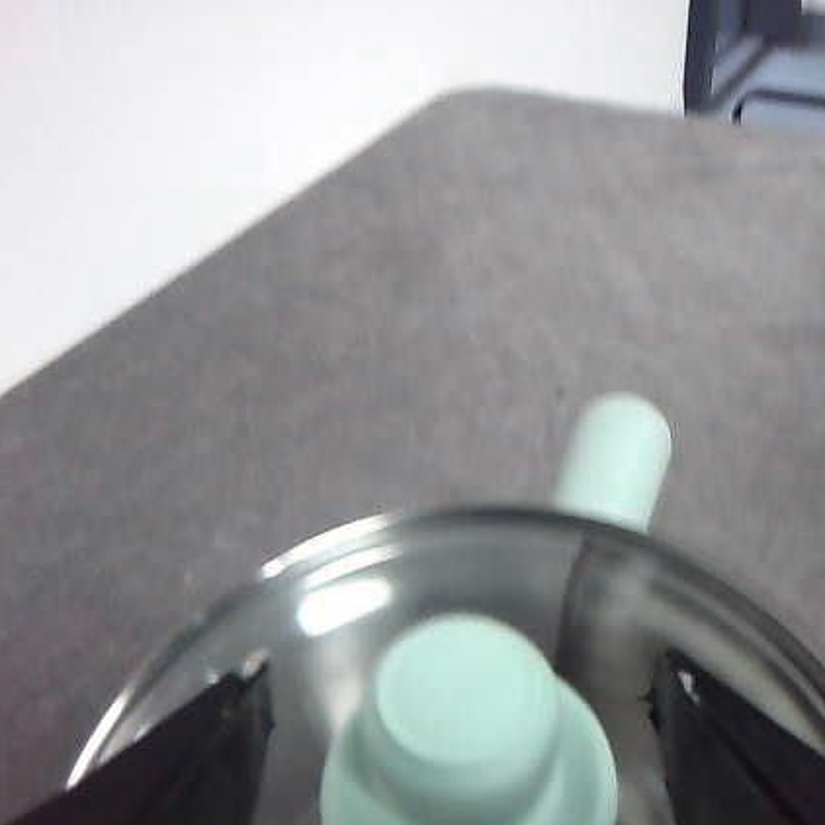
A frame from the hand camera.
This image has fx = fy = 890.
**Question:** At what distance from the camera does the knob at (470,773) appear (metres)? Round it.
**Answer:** 0.13

